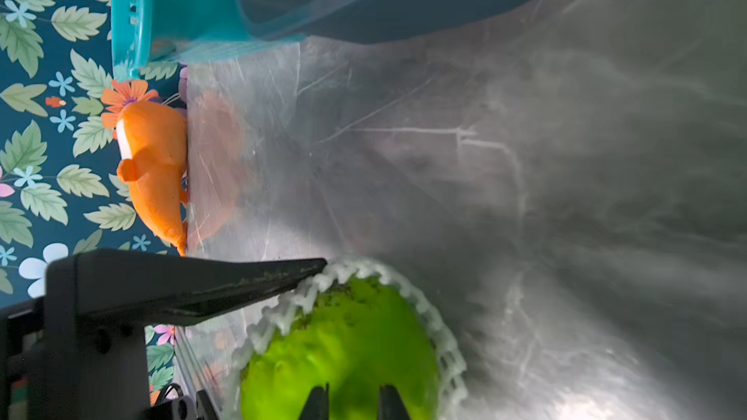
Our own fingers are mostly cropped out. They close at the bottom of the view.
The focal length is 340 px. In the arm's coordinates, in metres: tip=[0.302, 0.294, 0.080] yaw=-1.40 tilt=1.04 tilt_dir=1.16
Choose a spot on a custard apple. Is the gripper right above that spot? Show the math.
Custard apple: at (346, 350)
Spot straight below the gripper: (494, 350)
Gap right in the image ~ -0.016 m
Gap up in the image ~ 0.007 m
Image right, in the arm's axes = (cos(yaw), sin(yaw)) = (cos(-1.40), sin(-1.40)) = (0.170, -0.985)
Image up, in the arm's axes = (-sin(yaw), cos(yaw)) = (0.985, 0.170)
Move = gap right * image right + gap up * image up = -0.016 * (0.170, -0.985) + 0.007 * (0.985, 0.170) = (0.004, 0.017) m
Goal = tip + move = (0.302, 0.294) + (0.004, 0.017) = (0.306, 0.311) m
Length of the move = sqrt(0.004**2 + 0.017**2) = 0.017 m
Lined up (within 0.02 m)? 0.017 < 0.02, so yes
